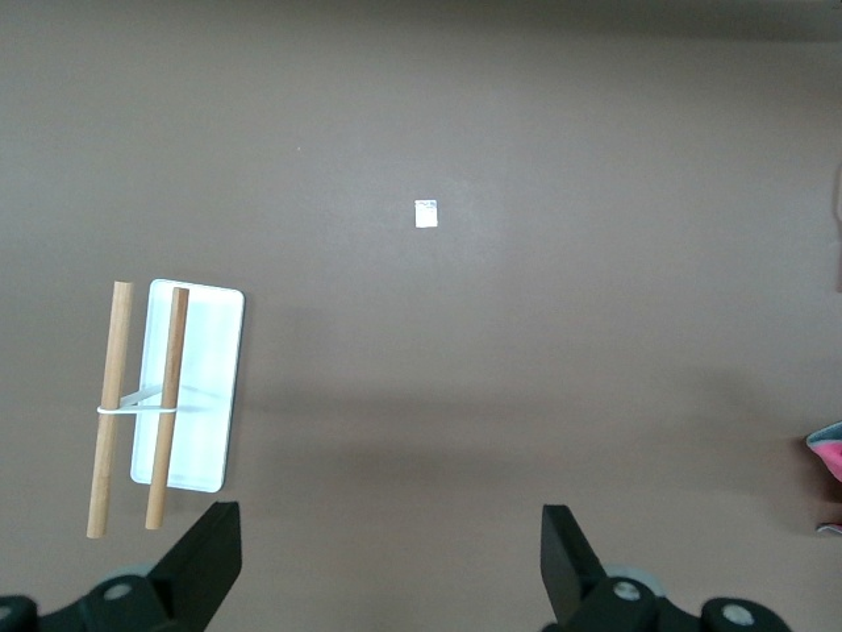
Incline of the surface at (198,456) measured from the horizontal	1°
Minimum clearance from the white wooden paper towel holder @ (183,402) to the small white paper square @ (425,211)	21.4 cm
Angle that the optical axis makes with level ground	87°
